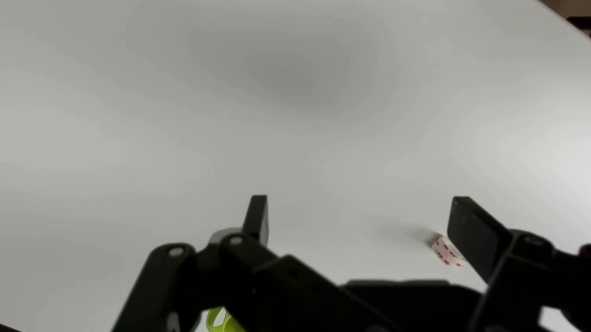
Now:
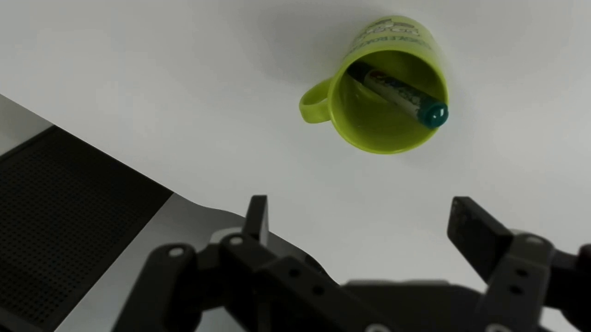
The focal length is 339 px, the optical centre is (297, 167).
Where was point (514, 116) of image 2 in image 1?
hidden
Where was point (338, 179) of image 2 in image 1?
out of view
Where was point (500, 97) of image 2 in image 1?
hidden
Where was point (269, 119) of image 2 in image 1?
hidden
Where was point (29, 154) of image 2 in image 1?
out of view
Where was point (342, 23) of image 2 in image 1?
hidden
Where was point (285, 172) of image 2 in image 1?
out of view
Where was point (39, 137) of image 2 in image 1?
out of view
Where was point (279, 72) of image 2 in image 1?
hidden
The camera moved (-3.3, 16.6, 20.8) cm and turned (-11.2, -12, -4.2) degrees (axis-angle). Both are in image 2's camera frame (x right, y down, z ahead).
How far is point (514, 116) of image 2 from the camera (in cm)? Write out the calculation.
Match in image 1: hidden, so can't triangulate
Depth by eye ≈ 31.8 cm
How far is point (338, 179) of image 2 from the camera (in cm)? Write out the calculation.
Match in image 1: out of view, so can't triangulate
Depth by eye ≈ 41.5 cm
